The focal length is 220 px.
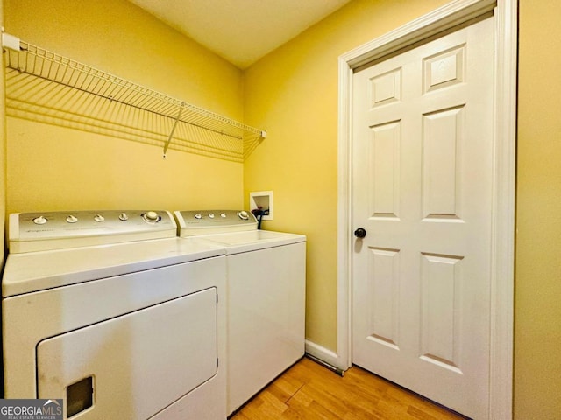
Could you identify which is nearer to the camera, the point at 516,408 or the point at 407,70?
the point at 516,408

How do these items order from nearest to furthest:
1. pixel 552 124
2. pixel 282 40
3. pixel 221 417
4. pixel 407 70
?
pixel 552 124 < pixel 221 417 < pixel 407 70 < pixel 282 40

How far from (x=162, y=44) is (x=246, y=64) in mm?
723

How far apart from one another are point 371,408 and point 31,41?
8.58 ft

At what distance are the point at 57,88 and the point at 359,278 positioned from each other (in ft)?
6.93

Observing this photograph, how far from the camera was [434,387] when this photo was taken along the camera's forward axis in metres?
1.18

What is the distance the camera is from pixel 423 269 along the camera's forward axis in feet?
4.00

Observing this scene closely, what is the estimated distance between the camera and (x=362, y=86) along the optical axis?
1.42 meters

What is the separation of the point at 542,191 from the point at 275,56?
6.21 feet

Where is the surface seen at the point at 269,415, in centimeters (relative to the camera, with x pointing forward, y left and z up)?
(114, 6, -107)

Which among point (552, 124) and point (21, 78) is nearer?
point (552, 124)

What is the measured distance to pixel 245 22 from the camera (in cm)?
156

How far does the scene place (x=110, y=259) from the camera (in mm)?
816

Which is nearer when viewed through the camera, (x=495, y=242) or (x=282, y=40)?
(x=495, y=242)

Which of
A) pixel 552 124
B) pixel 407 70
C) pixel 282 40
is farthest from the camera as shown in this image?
pixel 282 40

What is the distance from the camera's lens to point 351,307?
1.48 m

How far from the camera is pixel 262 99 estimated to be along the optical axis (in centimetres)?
193

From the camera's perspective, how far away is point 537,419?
897 mm

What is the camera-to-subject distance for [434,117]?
46.1 inches

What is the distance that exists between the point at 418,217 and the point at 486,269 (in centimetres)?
37

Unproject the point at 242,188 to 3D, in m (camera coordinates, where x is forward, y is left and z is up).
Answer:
(2.14, 0.37, 0.21)

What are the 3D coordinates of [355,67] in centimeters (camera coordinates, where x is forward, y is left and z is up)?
(144, -50, 95)

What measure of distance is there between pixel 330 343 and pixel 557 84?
1.73 meters
